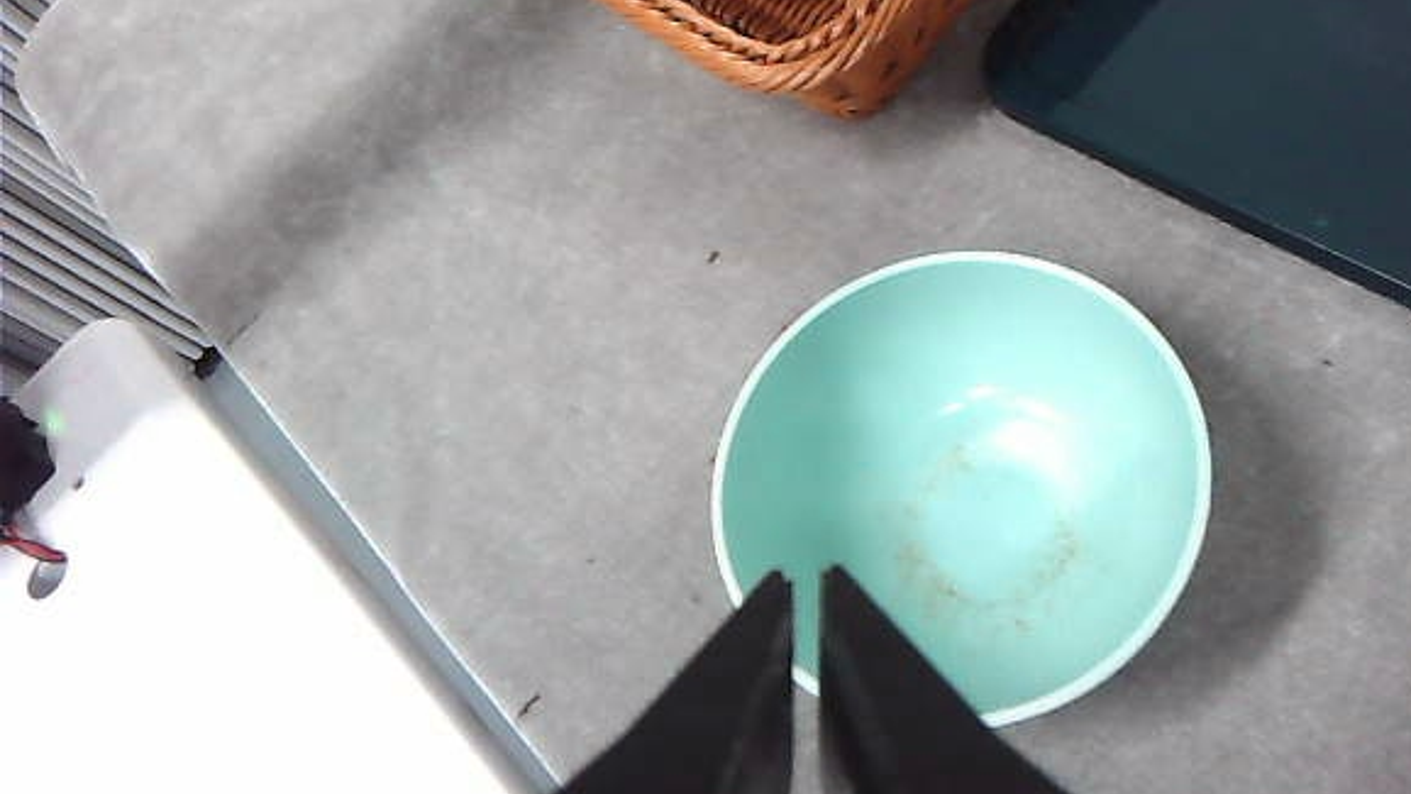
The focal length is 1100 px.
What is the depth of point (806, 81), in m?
0.33
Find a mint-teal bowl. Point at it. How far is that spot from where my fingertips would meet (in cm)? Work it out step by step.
Where the fingertips would meet: pixel (809, 605), depth ~ 12.3 cm
Mint-teal bowl: pixel (967, 431), depth ~ 31.5 cm
Forward = object depth - fingertip depth = 31.5 - 12.3 = 19.2 cm
Right of the fingertips ~ 4.7 cm
Down from the fingertips ~ -0.4 cm
Total distance = sqrt(forward**2 + right**2 + down**2) = sqrt(19.2**2 + 4.7**2 + (-0.4)**2) = 19.8 cm
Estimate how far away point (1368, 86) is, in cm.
32.4
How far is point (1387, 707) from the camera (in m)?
0.26
